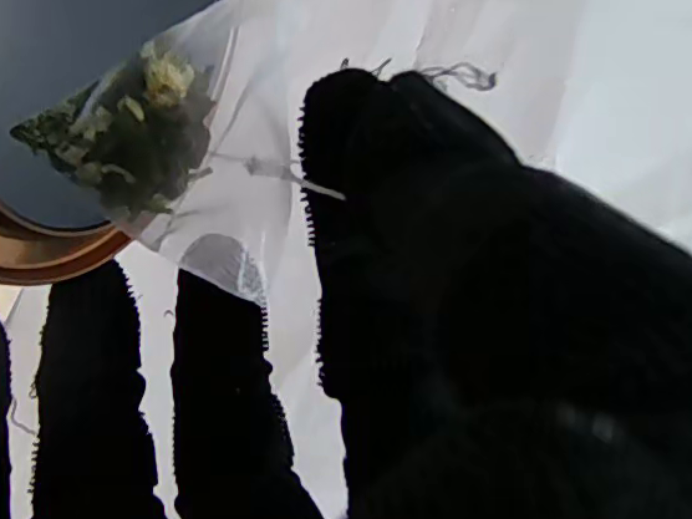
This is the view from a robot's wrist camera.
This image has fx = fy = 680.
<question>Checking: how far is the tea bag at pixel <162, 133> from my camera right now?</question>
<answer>97 millimetres</answer>
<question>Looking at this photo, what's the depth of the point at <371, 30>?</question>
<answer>385 millimetres</answer>
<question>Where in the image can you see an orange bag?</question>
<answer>The camera can't see the orange bag from here.</answer>
